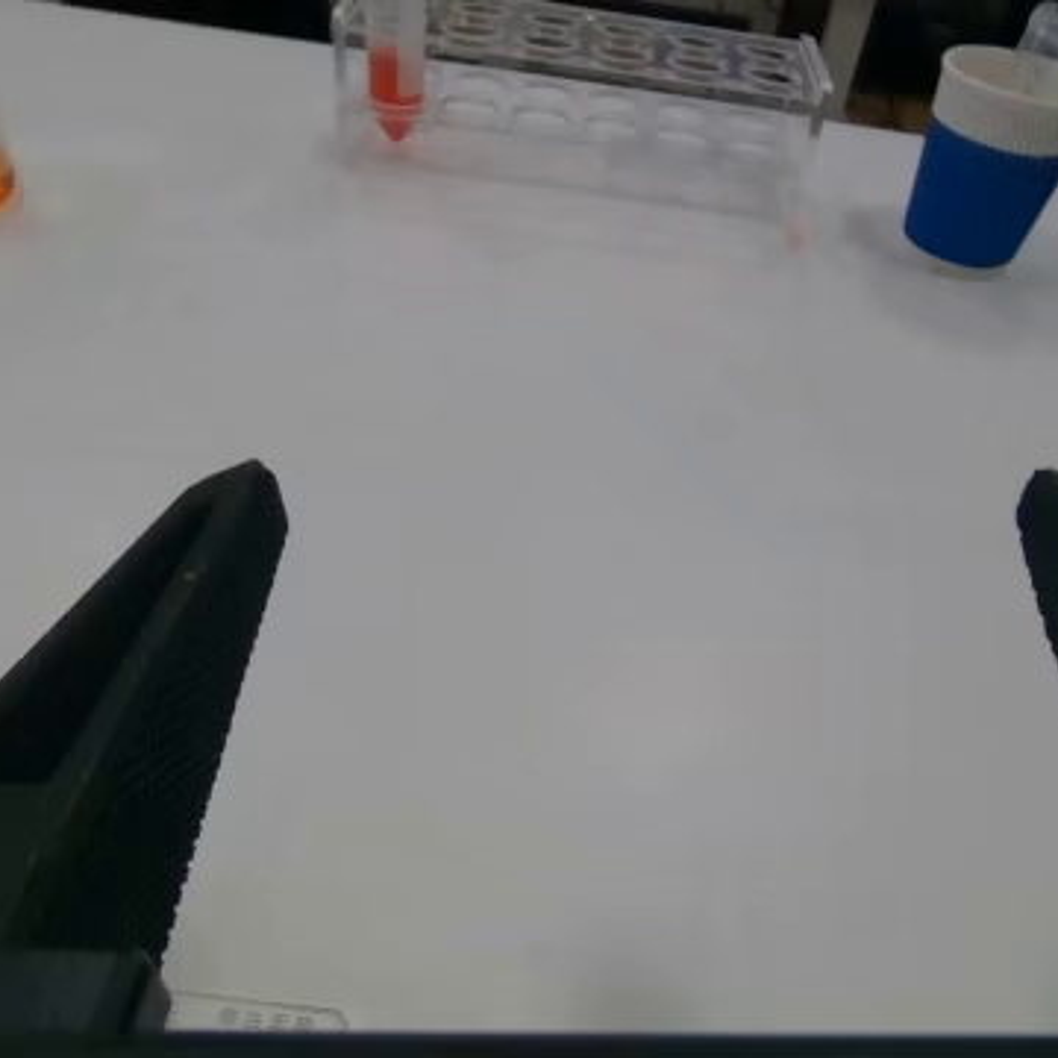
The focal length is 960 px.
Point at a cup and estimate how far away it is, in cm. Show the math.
Pixel: (1021, 104)
Edges: (980, 268), (1033, 57)
Span in the image = √((1033 - 980)² + (268 - 57)²) = 218 px
Actual span ≈ 10.1 cm
Distance from the camera = focal length × actual span / span in the image = 960 × 10.1 / 218 = 44.5 cm
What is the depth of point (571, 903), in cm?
23.1
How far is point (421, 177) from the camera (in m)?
0.50
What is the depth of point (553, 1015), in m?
0.21
